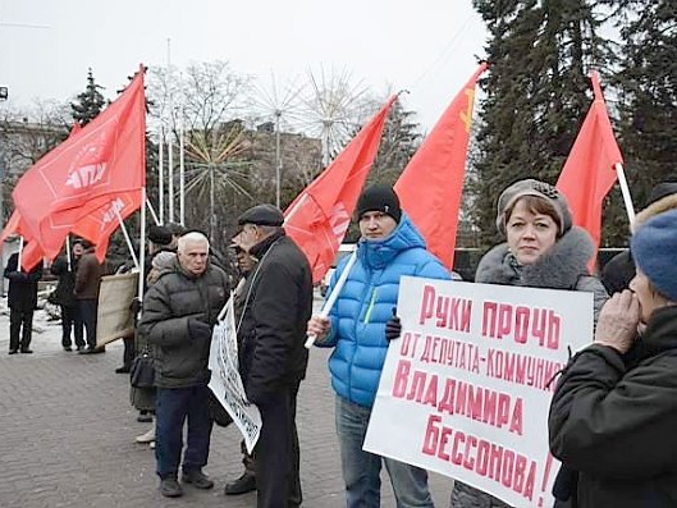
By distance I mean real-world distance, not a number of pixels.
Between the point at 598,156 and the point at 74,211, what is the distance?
16.6 feet

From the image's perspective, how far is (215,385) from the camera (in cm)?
477

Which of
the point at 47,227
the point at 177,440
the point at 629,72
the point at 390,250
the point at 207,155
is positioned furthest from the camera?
the point at 207,155

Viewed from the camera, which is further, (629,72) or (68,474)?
(629,72)

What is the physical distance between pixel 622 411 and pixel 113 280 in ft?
20.5

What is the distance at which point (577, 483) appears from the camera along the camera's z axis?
1.94 meters

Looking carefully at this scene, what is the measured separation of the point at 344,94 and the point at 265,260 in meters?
41.5

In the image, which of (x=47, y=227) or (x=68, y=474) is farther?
(x=47, y=227)

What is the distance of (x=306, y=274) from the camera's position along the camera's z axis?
4.39 metres

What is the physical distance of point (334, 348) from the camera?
3989mm

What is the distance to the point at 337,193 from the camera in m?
6.55

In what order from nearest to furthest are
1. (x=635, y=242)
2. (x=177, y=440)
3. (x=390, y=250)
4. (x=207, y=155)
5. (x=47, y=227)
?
1. (x=635, y=242)
2. (x=390, y=250)
3. (x=177, y=440)
4. (x=47, y=227)
5. (x=207, y=155)

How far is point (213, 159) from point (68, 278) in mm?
28139

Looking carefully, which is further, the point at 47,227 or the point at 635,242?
the point at 47,227

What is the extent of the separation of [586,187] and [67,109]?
45.7 m

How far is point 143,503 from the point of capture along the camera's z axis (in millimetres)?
5227

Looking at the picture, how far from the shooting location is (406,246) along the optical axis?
3723mm

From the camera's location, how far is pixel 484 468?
2941 mm

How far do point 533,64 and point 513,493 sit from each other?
23.7 meters

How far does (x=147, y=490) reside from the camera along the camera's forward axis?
18.0ft

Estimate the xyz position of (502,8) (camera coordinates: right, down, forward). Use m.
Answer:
(6.05, -9.08, 26.73)

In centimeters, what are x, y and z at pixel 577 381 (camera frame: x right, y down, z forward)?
(61, 33, 184)

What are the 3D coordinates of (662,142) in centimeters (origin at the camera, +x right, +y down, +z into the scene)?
(976, -336, 2175)
